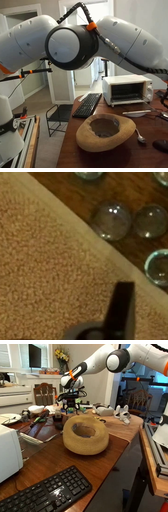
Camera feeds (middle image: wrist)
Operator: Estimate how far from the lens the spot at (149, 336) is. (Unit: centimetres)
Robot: Close to 21.2 cm.
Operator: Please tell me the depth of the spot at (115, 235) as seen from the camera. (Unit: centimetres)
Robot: Looks like 20.9 cm.
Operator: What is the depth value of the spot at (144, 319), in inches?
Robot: 8.3 in.
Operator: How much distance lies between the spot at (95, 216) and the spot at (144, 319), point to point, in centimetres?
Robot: Roughly 5.8 cm.
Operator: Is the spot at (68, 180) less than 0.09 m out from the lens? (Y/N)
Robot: N
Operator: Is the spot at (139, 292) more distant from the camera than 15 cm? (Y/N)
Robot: Y
